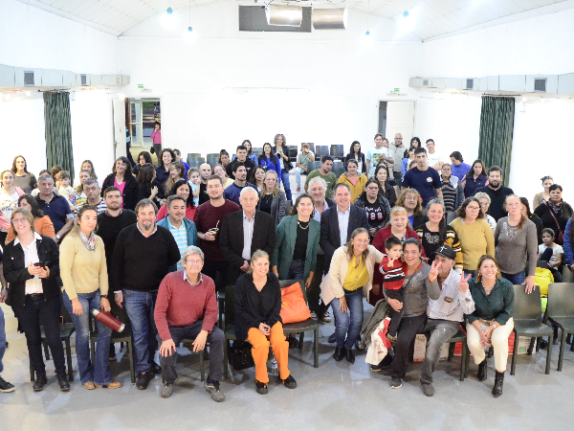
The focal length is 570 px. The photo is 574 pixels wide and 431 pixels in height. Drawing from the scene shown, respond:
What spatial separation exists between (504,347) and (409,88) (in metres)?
12.1

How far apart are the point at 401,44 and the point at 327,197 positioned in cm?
1018

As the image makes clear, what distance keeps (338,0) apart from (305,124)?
11.2 ft

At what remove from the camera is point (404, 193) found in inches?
236

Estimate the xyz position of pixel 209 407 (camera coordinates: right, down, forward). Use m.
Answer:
(-0.62, 1.52, 4.53)

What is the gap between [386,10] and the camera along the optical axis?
46.8 ft

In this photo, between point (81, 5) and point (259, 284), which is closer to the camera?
point (259, 284)

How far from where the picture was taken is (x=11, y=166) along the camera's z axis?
8453mm

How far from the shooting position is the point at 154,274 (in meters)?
4.76

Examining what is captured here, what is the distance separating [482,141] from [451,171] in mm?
3790

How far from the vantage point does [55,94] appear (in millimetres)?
10031

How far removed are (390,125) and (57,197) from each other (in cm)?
1144

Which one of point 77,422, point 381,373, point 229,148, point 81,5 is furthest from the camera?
point 229,148

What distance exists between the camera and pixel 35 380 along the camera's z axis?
4.75 m

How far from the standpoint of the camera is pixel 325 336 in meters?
5.85

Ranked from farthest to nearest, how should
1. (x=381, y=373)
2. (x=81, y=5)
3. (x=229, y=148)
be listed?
1. (x=229, y=148)
2. (x=81, y=5)
3. (x=381, y=373)

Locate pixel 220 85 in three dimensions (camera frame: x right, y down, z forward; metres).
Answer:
(-1.78, -3.47, 15.31)

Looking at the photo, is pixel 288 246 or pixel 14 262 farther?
pixel 288 246

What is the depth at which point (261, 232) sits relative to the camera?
5.33 metres

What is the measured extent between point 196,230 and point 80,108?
7.42m

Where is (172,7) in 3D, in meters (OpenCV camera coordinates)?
(-2.84, -5.17, 14.24)

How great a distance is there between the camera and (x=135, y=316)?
475 cm

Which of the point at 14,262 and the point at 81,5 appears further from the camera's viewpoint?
the point at 81,5
